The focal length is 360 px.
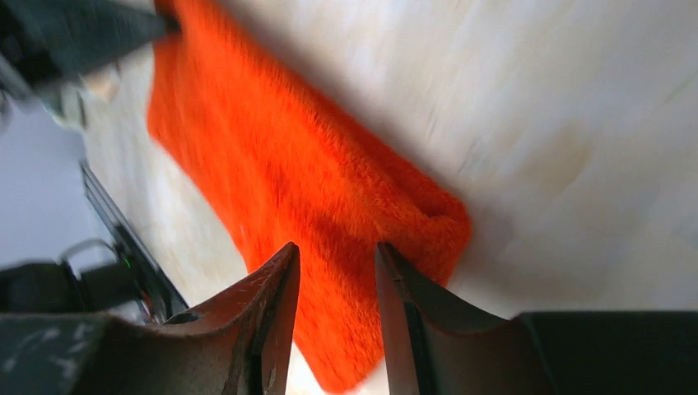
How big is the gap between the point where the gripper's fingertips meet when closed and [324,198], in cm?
2.6

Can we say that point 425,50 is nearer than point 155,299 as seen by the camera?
Yes

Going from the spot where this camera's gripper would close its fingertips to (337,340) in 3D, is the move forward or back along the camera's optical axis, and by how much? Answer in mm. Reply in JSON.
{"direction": "forward", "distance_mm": 23}

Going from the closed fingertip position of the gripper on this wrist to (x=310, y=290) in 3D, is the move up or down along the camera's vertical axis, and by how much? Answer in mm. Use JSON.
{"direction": "down", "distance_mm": 25}

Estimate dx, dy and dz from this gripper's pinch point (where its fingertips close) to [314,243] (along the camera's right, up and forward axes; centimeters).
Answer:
(-1.3, -0.1, 2.1)

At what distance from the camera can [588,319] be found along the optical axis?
0.111 feet

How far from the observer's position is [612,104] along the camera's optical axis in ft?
0.294

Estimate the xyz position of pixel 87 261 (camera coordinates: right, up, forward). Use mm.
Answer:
(-535, -125, 718)

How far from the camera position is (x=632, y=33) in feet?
0.276

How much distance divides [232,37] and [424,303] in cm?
16.8

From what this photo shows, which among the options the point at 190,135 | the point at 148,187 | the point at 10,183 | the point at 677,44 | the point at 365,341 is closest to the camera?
the point at 677,44

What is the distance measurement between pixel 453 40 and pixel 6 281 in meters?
0.501

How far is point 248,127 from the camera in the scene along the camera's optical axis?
0.194m

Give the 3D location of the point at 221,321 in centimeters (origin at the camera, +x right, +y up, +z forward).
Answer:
(-2.5, -2.4, 7.0)

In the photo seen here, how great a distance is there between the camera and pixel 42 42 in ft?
0.639

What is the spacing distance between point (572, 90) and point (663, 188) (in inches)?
1.30

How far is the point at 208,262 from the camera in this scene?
0.310 m

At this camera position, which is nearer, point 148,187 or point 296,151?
point 296,151

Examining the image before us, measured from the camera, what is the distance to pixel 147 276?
445 mm

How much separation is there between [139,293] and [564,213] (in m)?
0.508

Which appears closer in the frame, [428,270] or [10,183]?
[428,270]

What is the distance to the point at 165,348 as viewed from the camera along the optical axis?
0.042m

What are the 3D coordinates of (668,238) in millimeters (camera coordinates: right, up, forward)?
(80, -10, 88)

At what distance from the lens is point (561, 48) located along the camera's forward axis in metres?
0.095

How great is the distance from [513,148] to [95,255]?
2.795 feet

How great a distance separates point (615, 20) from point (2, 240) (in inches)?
34.29

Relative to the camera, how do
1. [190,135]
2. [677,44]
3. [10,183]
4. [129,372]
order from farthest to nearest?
[10,183], [190,135], [677,44], [129,372]
